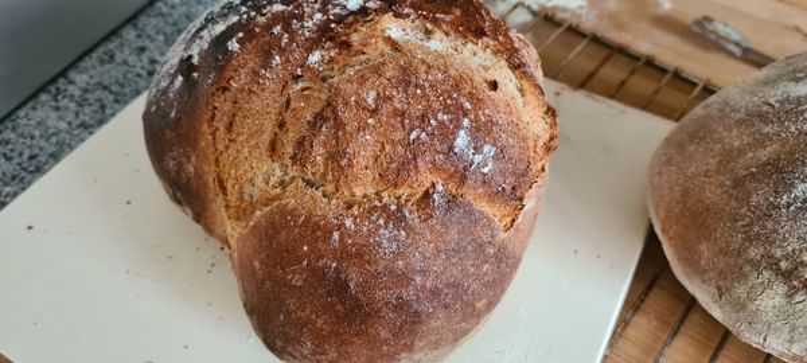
What's nearer the camera in this picture, the metal utensil at (x=729, y=39) or the surface at (x=261, y=121)?
the surface at (x=261, y=121)
So how far away from us is the surface at (x=780, y=81) in this picture? I need it in mm.
about 814 mm
Does the gap between the lens and the surface at (x=256, y=238) exceed 500 mm? True or false?
true
distance from camera to the surface at (x=187, y=239)? I need it in mm.
about 822 mm
Estimate the true distance between the surface at (x=261, y=121) and the metal utensil at (x=729, y=39). I need it in mm.
about 400 mm
What is the Euclidean distance between the surface at (x=780, y=81) and the surface at (x=256, y=238)? I need it in mm.
about 357 mm
